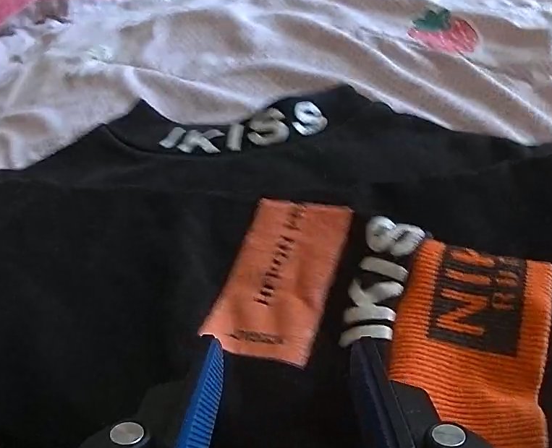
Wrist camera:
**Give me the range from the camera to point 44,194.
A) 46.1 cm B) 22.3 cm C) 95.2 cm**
B)

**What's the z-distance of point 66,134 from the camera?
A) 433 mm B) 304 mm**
B)

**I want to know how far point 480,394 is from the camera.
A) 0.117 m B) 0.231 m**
A)

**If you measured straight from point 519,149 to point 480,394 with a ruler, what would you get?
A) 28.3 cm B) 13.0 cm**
B)

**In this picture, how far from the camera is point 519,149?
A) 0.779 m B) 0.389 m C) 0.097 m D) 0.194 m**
D)

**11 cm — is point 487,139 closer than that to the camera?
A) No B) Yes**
A)

